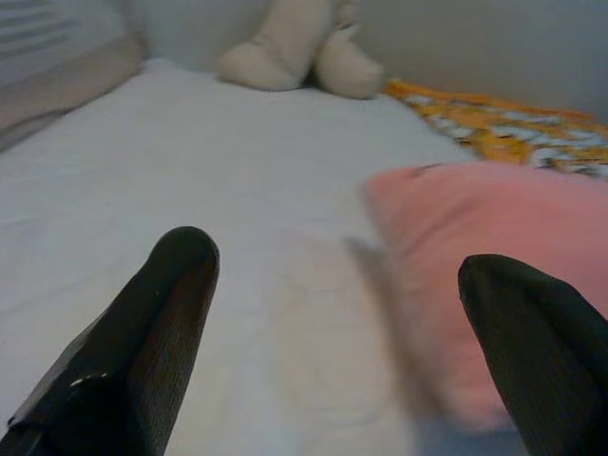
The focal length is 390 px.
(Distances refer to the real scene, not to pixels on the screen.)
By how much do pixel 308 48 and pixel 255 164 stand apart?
0.59 meters

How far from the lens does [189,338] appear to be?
0.08 metres

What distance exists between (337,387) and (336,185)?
0.35 meters

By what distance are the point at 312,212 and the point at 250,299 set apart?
7.32 inches

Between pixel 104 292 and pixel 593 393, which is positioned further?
pixel 104 292

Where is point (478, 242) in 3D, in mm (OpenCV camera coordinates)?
(112, 9, 255)

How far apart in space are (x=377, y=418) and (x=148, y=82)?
3.066 feet

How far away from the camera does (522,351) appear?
7.8 cm

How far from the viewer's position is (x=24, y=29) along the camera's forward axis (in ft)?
1.98

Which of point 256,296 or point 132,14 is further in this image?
point 132,14

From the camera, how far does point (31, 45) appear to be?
0.62 metres

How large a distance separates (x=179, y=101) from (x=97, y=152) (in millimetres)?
327

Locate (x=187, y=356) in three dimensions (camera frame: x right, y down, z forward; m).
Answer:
(-0.026, 0.027, 0.082)

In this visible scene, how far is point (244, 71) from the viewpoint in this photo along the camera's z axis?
1.01 meters

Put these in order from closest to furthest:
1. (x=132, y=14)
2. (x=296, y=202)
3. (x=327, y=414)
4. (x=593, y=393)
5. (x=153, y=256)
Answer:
(x=593, y=393)
(x=153, y=256)
(x=327, y=414)
(x=296, y=202)
(x=132, y=14)

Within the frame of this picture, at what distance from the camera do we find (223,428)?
244 millimetres

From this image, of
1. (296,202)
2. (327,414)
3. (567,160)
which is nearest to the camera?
(327,414)

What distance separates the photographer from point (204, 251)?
91 mm

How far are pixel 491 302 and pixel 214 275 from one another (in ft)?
0.22

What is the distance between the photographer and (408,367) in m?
0.31

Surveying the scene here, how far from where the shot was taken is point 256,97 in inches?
36.97

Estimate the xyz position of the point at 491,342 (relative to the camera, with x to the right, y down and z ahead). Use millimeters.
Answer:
(42, 26, 89)
